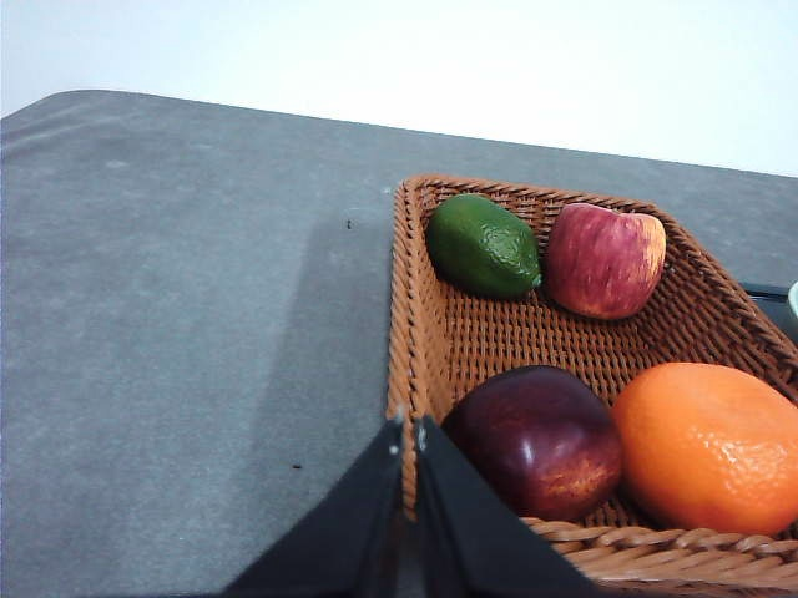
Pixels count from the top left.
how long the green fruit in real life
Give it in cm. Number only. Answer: 8
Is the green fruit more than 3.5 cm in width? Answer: Yes
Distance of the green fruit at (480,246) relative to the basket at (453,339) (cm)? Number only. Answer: 6
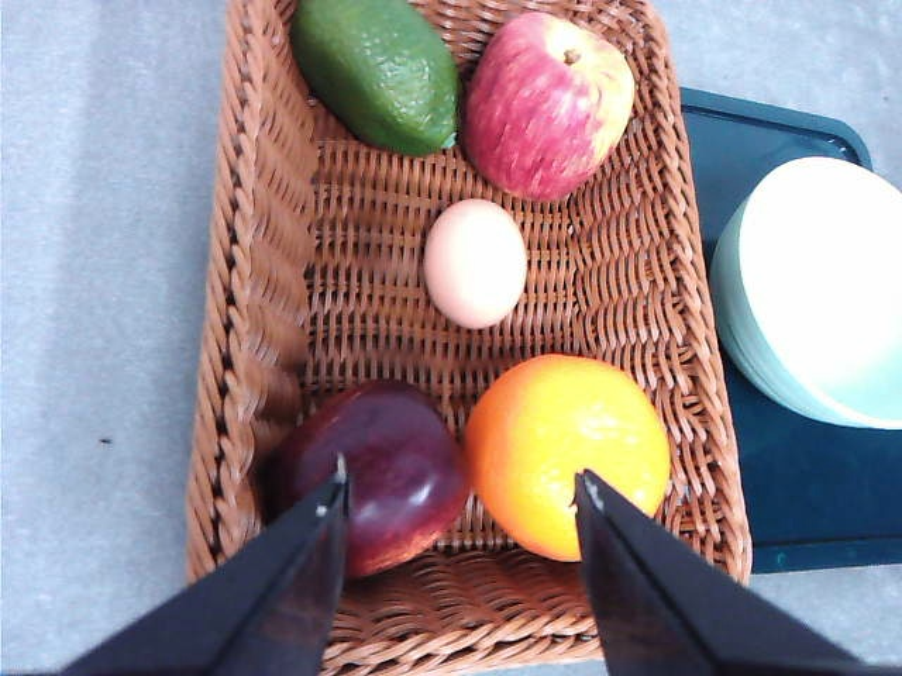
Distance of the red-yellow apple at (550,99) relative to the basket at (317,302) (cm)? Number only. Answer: 13
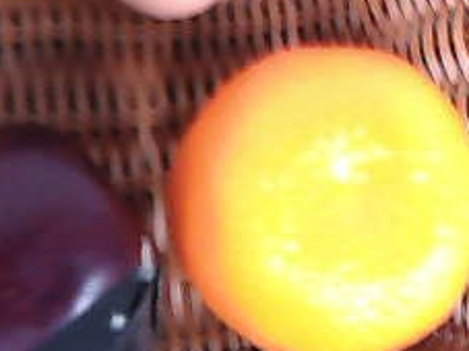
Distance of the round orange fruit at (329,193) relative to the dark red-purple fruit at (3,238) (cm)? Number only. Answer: 7
